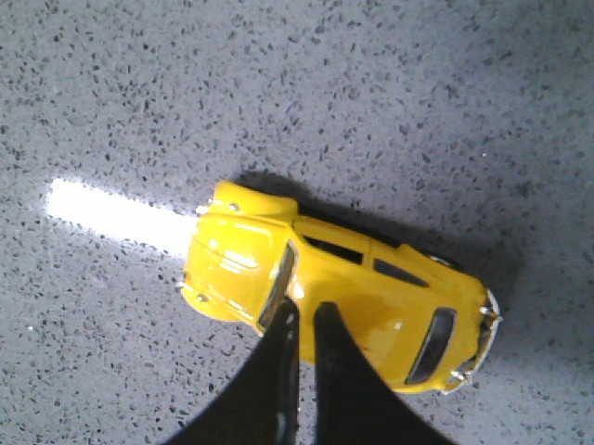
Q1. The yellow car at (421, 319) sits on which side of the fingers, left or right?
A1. Right, judging by the image.

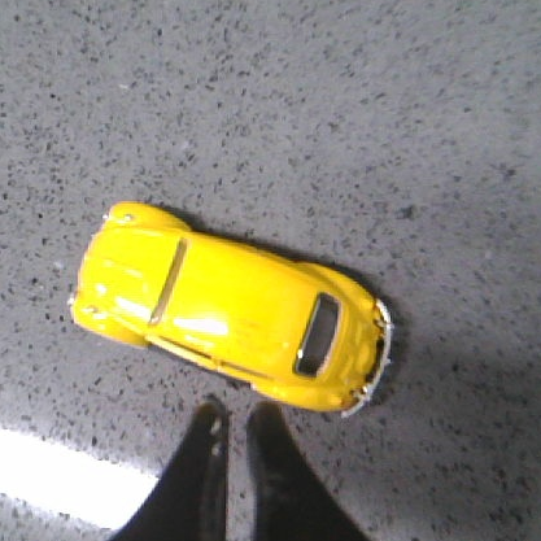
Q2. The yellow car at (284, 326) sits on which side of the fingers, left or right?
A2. Right, judging by the image.

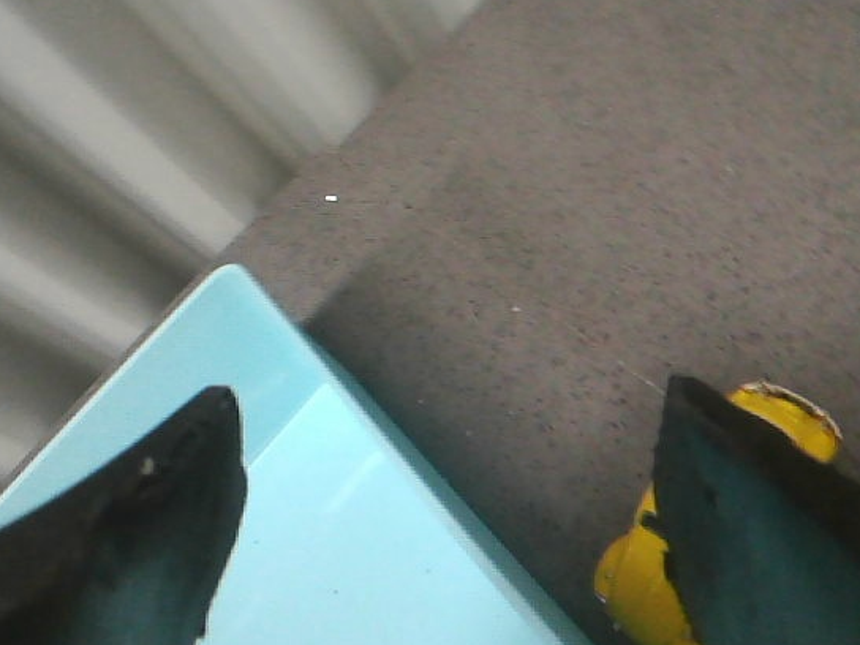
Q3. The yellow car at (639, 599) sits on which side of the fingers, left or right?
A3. Right, judging by the image.

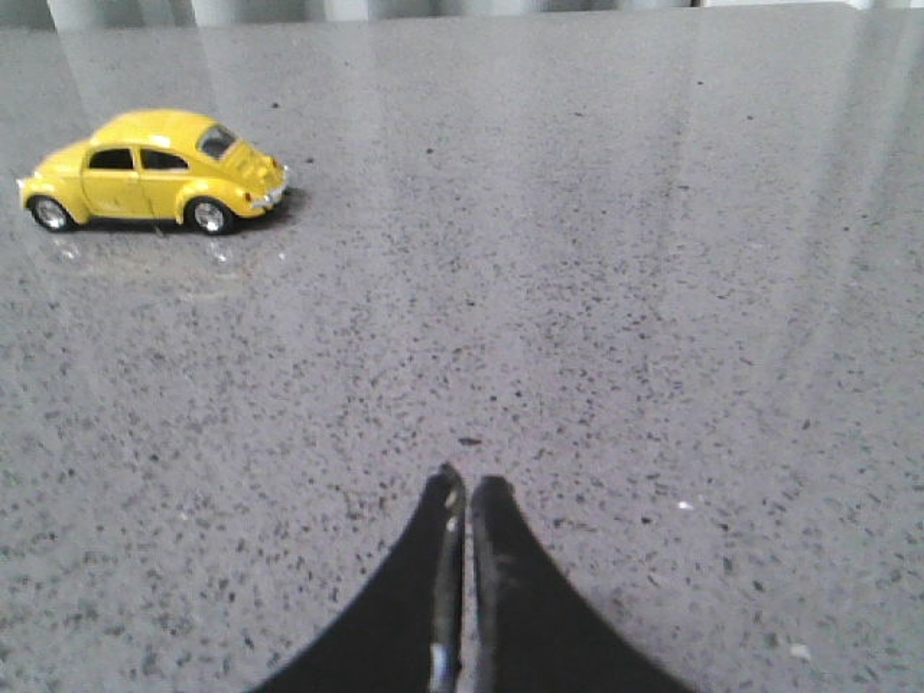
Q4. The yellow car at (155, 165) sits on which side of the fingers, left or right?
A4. Left, judging by the image.

